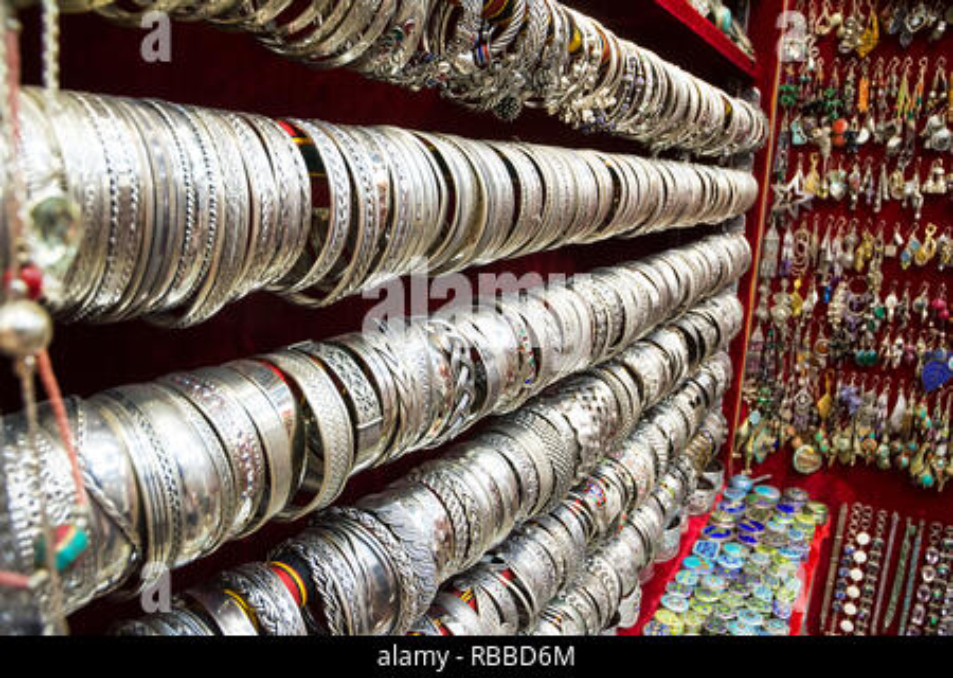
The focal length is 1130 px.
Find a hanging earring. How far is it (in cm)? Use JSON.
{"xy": [884, 426], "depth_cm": 80.1}
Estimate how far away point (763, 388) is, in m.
0.84
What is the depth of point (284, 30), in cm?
33.2
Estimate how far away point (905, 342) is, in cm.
78.4
